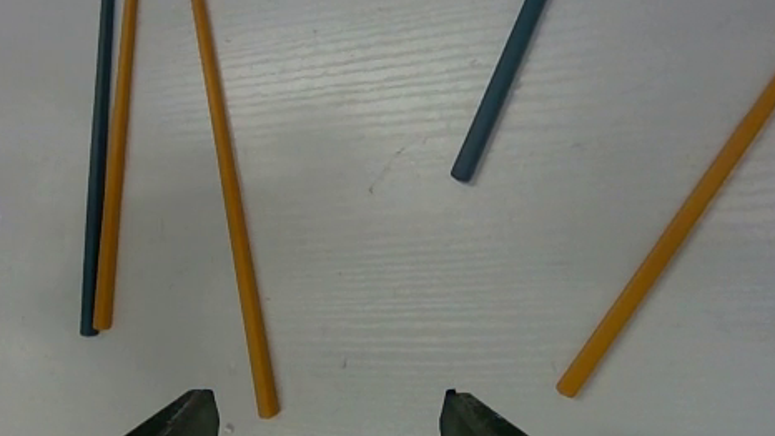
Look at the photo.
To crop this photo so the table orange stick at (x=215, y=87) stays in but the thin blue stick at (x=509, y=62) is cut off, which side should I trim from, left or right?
right
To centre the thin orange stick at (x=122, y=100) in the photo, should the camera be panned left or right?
left
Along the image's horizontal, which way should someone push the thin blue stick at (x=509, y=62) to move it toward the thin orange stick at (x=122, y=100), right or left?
left
